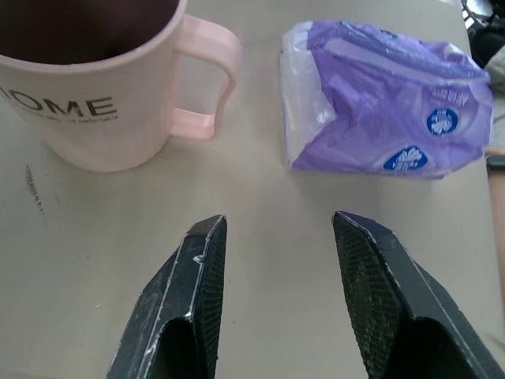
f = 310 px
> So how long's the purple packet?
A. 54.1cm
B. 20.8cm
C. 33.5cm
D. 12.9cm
D
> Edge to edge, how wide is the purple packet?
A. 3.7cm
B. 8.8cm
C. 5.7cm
B
